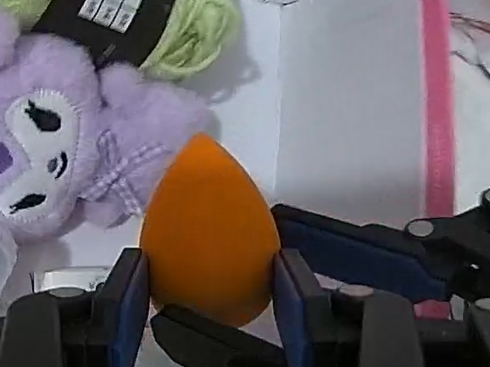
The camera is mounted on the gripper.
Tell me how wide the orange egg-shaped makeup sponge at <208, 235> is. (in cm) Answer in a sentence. In reality, the orange egg-shaped makeup sponge at <208, 235> is 3.6 centimetres wide.
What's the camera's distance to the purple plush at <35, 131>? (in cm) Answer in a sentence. The depth of the purple plush at <35, 131> is 20.4 centimetres.
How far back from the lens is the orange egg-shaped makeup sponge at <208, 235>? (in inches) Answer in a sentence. The estimated depth of the orange egg-shaped makeup sponge at <208, 235> from the camera is 6.2 inches.
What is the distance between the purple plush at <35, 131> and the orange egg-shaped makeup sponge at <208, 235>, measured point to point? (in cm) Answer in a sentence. The actual distance between the purple plush at <35, 131> and the orange egg-shaped makeup sponge at <208, 235> is close to 7.8 centimetres.
